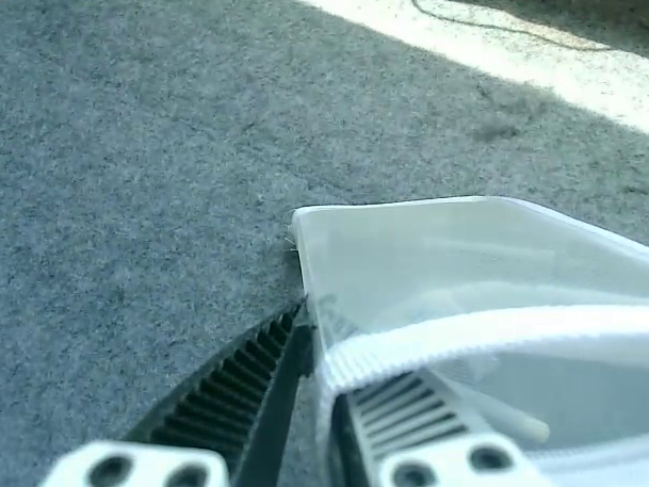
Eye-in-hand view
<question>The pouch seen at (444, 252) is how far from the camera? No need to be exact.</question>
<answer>0.28 metres</answer>
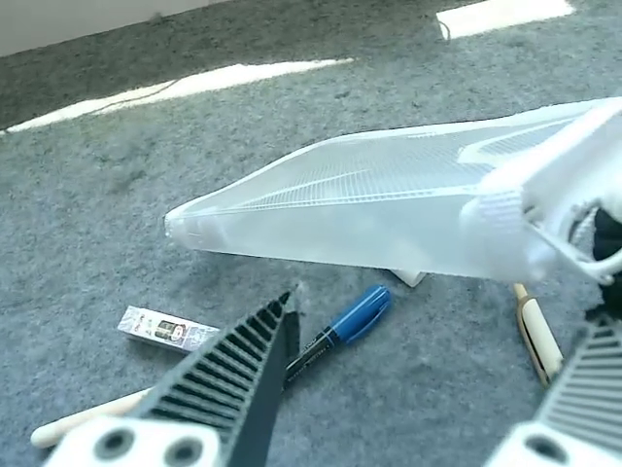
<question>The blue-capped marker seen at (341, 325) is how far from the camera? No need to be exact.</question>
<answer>0.25 metres</answer>
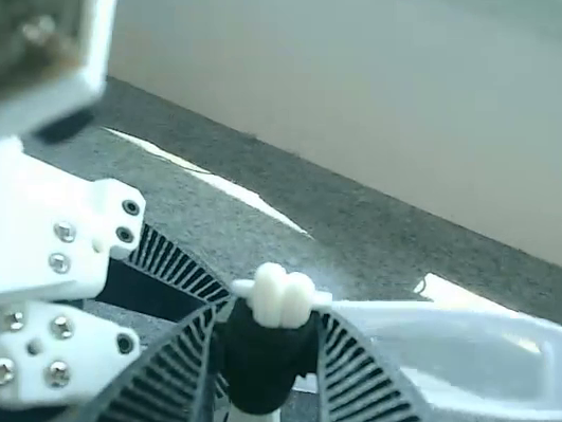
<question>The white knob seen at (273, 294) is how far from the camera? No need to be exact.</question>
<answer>0.11 metres</answer>
